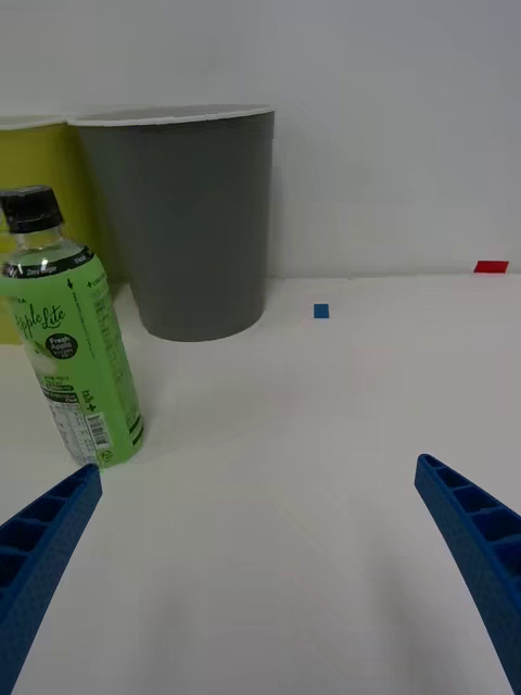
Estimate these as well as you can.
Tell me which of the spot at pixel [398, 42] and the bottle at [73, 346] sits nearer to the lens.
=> The bottle at [73, 346]
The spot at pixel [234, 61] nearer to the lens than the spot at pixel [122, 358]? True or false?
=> False
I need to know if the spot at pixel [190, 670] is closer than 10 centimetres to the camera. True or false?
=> False
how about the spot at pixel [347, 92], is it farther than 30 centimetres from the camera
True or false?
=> True
